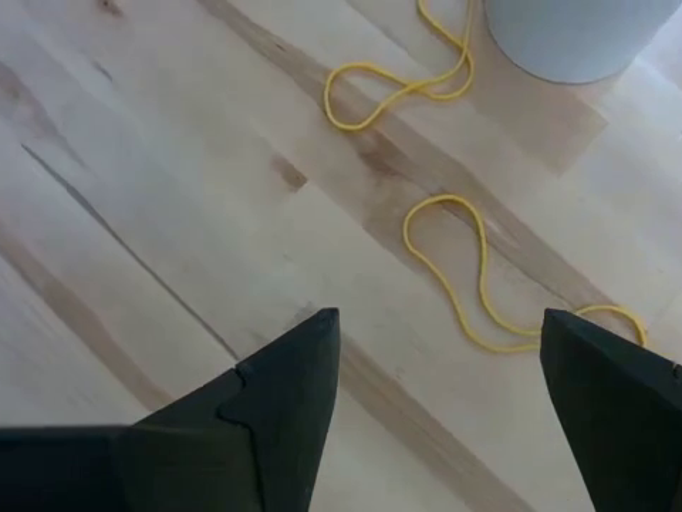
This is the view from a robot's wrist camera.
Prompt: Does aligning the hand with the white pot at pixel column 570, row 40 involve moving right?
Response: yes

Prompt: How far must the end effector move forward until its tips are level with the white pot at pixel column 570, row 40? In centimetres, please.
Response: roughly 14.0 cm

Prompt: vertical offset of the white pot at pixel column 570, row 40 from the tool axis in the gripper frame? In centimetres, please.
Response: 7.4 cm up

